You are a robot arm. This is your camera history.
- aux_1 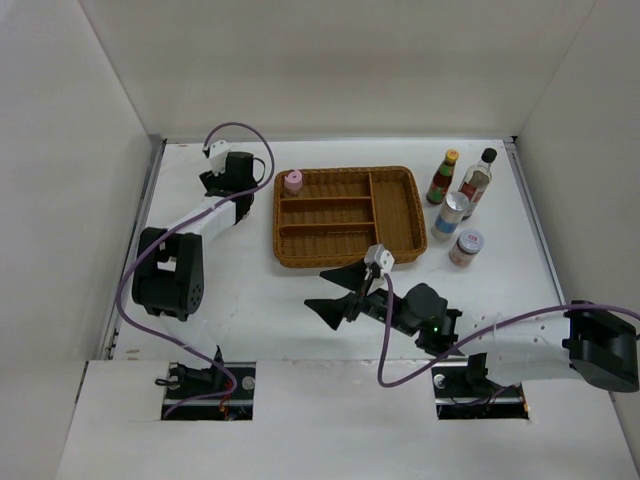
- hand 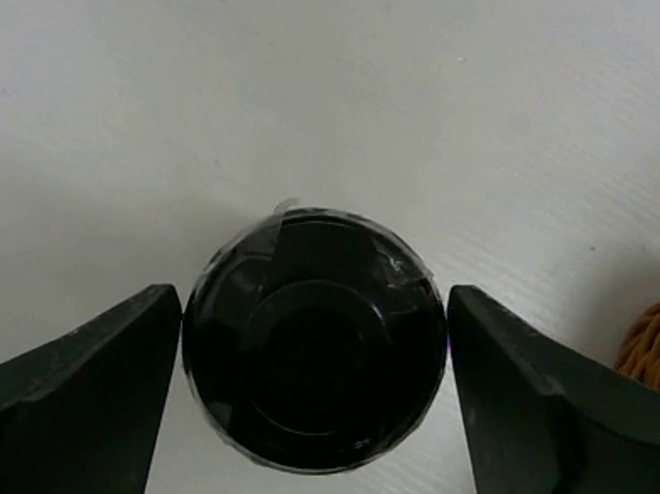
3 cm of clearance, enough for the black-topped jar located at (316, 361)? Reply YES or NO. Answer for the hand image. NO.
